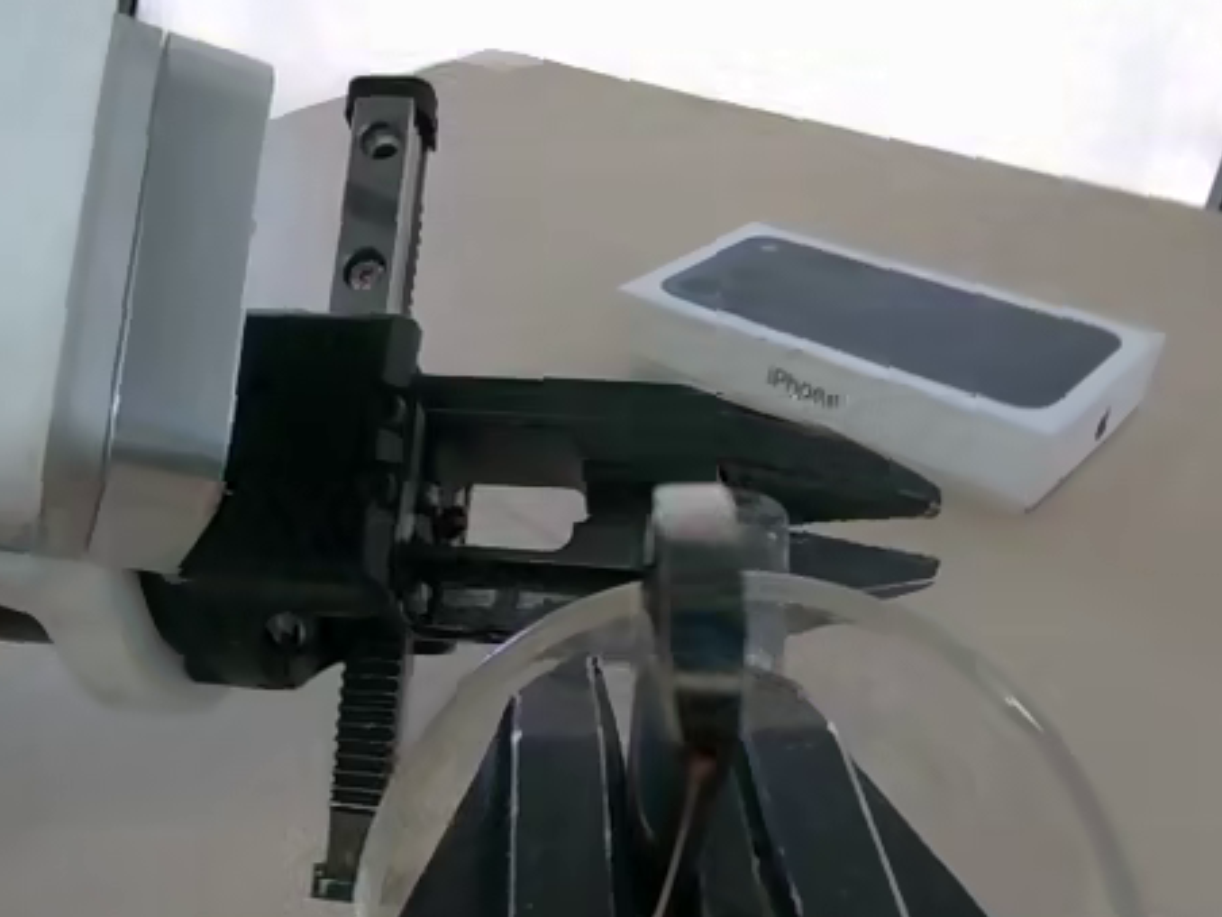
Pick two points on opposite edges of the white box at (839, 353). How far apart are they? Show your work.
Actual span: about 18.2 cm
Endpoints: (626, 295), (1114, 428)
Span in pixels = sqrt((1114 - 626)^2 + (428 - 295)^2) = 506 px
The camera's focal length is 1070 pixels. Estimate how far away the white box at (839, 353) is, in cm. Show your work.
Distance from the camera = focal length * actual span / span in pixels = 1070 * 18.2 / 506 = 38.5 cm
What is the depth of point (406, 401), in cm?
15.5
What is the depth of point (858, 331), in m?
0.386
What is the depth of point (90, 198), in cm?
9.3
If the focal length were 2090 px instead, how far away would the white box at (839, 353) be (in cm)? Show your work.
Distance from the camera = focal length * actual span / span in pixels = 2090 * 18.2 / 506 = 75.2 cm
